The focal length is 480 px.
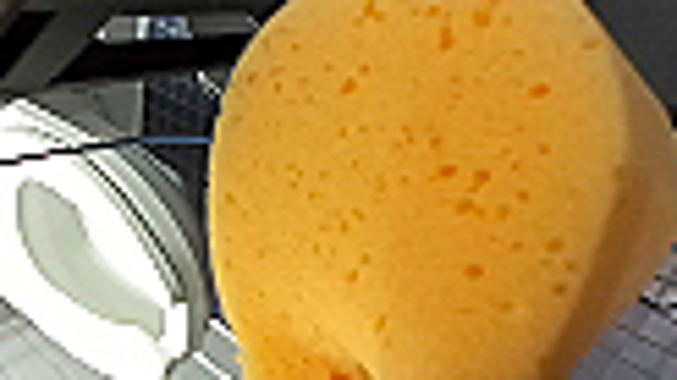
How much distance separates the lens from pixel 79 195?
68.0 centimetres

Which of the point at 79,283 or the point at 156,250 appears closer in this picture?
the point at 156,250

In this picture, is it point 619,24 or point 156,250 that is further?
point 156,250

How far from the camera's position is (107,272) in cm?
91.9

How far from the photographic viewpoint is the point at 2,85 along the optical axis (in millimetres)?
214

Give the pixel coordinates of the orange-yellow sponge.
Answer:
(448, 184)

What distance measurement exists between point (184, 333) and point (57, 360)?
728 mm

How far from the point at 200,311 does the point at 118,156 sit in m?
0.249

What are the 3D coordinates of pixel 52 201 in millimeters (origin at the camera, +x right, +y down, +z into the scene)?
(-522, 20, 881)

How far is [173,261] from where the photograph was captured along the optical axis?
0.656 meters

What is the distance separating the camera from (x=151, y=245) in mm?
642

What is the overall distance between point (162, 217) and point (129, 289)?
303 millimetres

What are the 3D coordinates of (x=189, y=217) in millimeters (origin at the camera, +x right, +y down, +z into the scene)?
(-209, 39, 679)

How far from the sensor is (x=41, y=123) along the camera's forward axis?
0.704 meters

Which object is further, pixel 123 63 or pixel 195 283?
pixel 195 283

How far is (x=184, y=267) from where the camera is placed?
2.171ft

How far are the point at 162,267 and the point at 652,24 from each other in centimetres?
59.5

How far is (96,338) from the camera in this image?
807 millimetres
